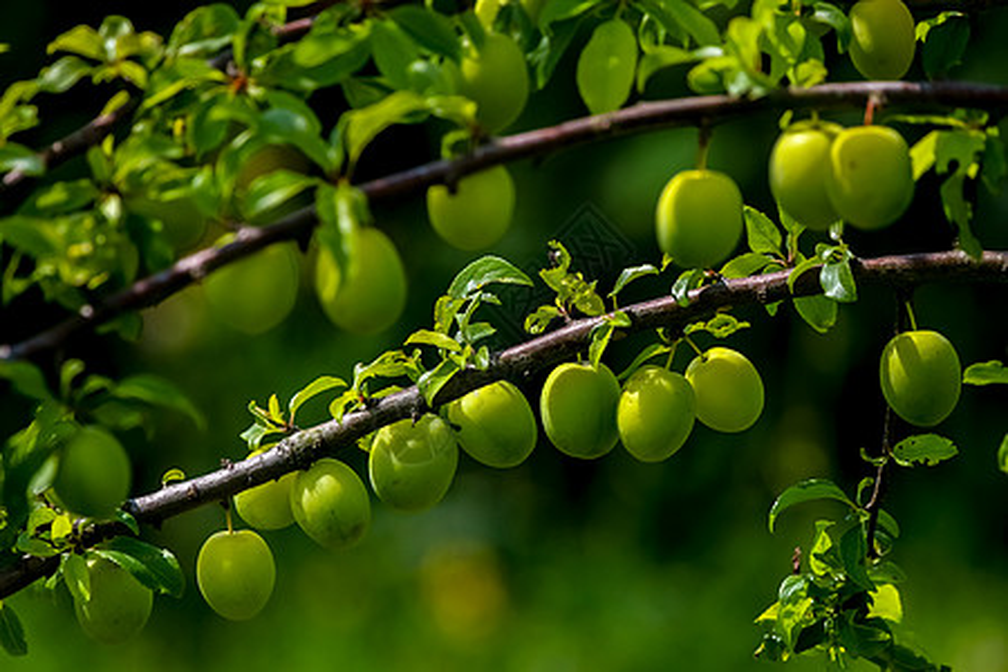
camera range to the green leaf located at (x=157, y=395) (cm): 69.2
camera-to-surface at (x=720, y=393) distance (cm): 85.4
d(the surface at (x=697, y=296), the green leaf located at (x=157, y=395)) (cm): 23.1
the unripe green plum located at (x=364, y=285) depth (cm): 67.0
the surface at (x=193, y=30) distance from lens (cm): 69.4
farther of the surface at (x=155, y=117) and the surface at (x=697, y=296): surface at (x=697, y=296)
distance the surface at (x=155, y=117) to the unripe green plum located at (x=364, y=285) (cm): 9.2
